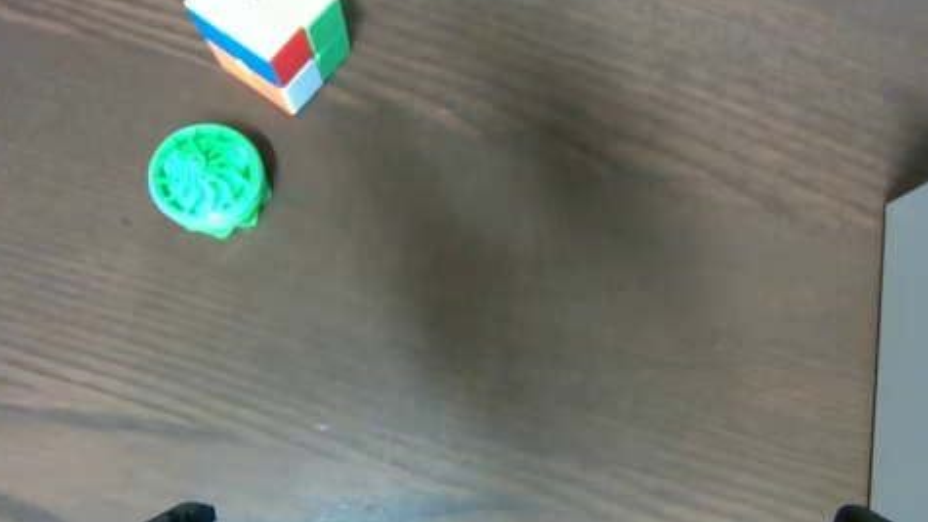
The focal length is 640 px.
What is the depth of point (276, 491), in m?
0.300
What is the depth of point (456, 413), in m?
0.316
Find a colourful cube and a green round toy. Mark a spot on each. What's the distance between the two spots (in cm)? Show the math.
Colourful cube: at (262, 4), depth ~ 29.0 cm
Green round toy: at (206, 171), depth ~ 30.0 cm
Difference across the image ~ 8.0 cm
Depth difference = 30.0 - 29.0 = 1.0 cm
Straight-line distance = sqrt(difference across the image**2 + depth difference**2) = sqrt(8.0**2 + 1.0**2) = 8.1 cm
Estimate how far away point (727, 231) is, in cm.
35.0
